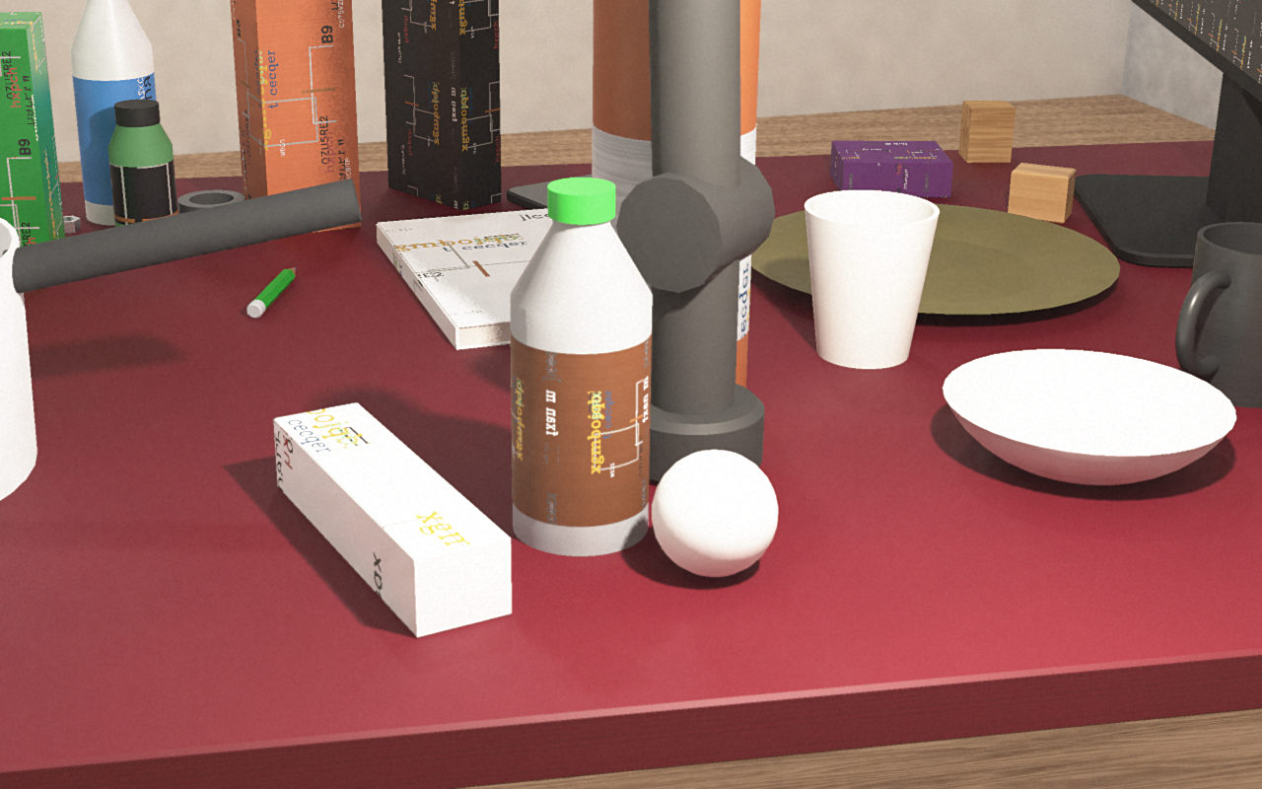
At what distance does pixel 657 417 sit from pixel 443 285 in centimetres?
29.8

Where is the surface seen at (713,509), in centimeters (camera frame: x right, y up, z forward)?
(3.6, -5.0, 79.5)

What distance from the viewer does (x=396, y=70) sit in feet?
4.57

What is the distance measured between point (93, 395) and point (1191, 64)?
4433mm

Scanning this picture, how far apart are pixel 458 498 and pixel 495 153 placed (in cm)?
61.7

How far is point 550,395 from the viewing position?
81.8cm

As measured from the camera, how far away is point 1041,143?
15.510 ft

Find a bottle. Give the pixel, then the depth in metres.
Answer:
[141,164], 1.262 metres

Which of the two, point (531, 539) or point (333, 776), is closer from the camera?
point (333, 776)

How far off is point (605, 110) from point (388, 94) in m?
0.49

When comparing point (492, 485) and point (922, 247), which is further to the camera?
point (922, 247)

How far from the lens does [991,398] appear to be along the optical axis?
0.99 m

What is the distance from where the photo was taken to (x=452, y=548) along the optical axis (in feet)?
2.51

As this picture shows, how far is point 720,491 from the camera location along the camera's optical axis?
0.80 m

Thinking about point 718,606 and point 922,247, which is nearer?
point 718,606

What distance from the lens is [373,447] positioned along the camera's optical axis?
86.5cm

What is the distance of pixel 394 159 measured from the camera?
1.42m

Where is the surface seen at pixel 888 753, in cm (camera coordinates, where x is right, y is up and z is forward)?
(28.9, -40.1, 204.9)
